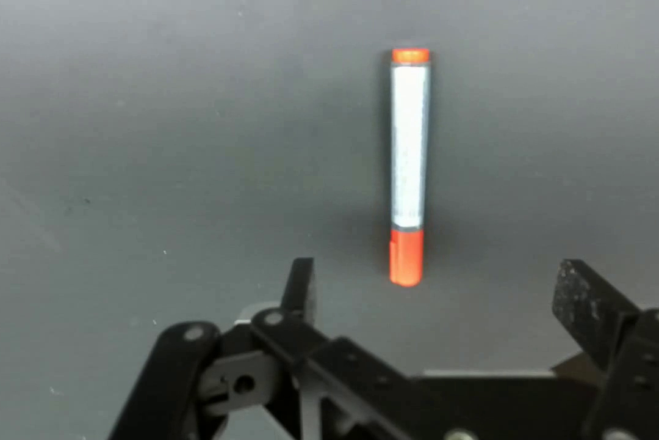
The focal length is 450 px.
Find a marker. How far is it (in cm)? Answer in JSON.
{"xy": [410, 68], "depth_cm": 20.6}
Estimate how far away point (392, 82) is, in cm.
21.6
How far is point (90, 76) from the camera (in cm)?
23.0
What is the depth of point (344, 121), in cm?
23.5
